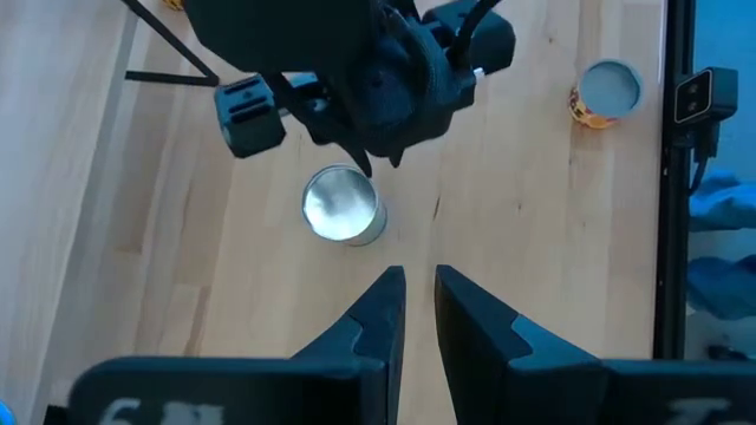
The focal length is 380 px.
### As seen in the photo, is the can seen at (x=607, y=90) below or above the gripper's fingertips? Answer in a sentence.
In the photo, the can seen at (x=607, y=90) is above the gripper's fingertips.

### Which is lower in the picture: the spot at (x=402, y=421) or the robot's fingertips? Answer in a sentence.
The spot at (x=402, y=421) is lower in the picture.

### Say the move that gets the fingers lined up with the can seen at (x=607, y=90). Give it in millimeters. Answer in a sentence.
You'd go 226 millimetres right and 44 millimetres up.

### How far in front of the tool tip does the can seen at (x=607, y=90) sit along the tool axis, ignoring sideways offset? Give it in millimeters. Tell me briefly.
Around 323 millimetres to go.

